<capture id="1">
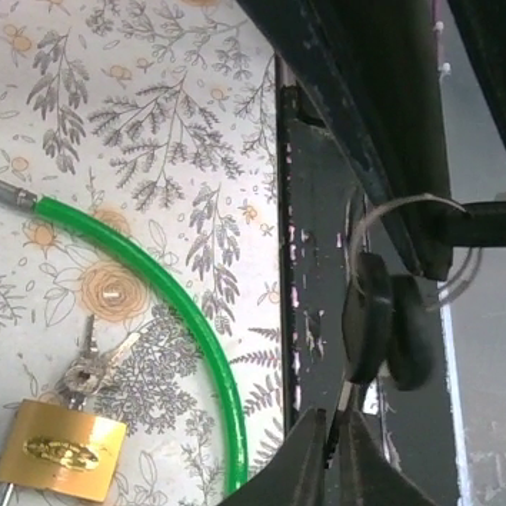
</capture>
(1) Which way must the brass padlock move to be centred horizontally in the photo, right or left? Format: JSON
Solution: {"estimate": "right"}
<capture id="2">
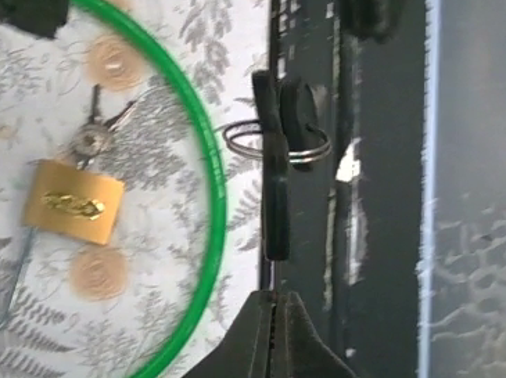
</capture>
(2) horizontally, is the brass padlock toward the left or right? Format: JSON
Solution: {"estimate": "left"}
